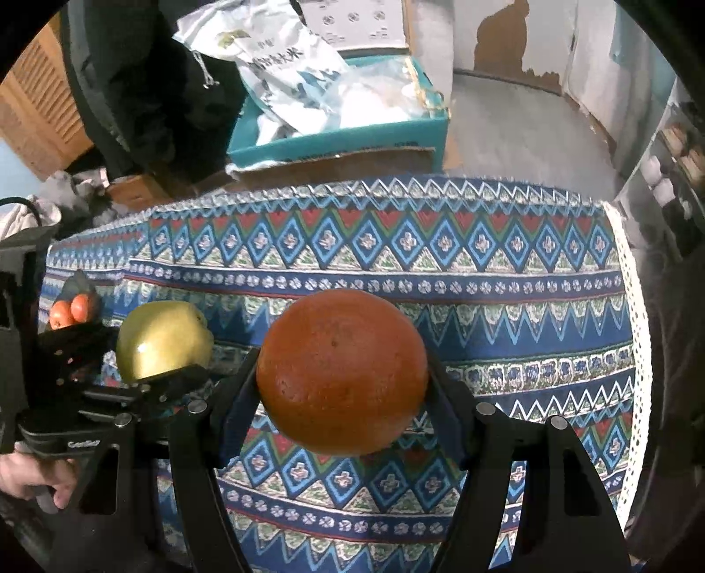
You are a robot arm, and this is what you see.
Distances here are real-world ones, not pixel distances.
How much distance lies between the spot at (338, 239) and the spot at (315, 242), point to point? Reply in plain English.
Going straight from the spot at (338, 239) to the spot at (315, 242) covers 22 mm.
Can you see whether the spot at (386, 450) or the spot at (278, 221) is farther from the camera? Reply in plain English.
Of the spot at (386, 450) and the spot at (278, 221), the camera is farther from the spot at (278, 221).
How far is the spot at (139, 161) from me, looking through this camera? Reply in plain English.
Relative to the camera, the spot at (139, 161) sits at a depth of 446 mm.
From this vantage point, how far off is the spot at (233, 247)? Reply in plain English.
The camera is separated from the spot at (233, 247) by 270 mm.
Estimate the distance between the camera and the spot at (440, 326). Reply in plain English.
As far as I can tell, the spot at (440, 326) is 213 mm from the camera.
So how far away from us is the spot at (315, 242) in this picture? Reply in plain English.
The camera sees the spot at (315, 242) at a depth of 250 mm.
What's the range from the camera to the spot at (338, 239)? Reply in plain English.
In this image, the depth of the spot at (338, 239) is roughly 246 mm.
